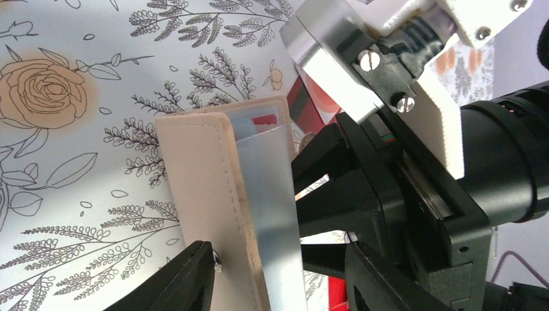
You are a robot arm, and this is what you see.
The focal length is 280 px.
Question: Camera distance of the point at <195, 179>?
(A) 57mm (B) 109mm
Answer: B

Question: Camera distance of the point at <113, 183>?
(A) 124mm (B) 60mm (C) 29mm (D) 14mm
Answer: A

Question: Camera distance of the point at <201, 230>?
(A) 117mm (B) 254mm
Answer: A

